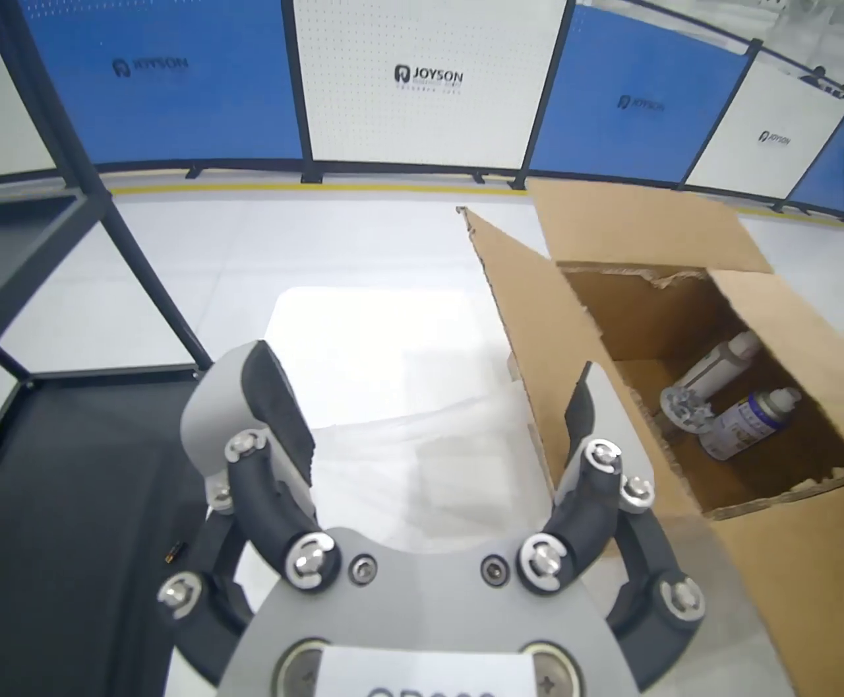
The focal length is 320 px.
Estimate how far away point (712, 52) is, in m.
1.72
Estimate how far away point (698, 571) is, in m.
0.28
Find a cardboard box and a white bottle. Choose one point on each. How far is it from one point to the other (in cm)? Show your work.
Cardboard box: at (649, 276), depth ~ 33.8 cm
White bottle: at (730, 356), depth ~ 33.2 cm
Difference across the image ~ 12.9 cm
Depth difference = 33.8 - 33.2 = 0.6 cm
Total distance = sqrt(difference across the image**2 + depth difference**2) = sqrt(12.9**2 + 0.6**2) = 12.9 cm
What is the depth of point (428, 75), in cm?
172.7
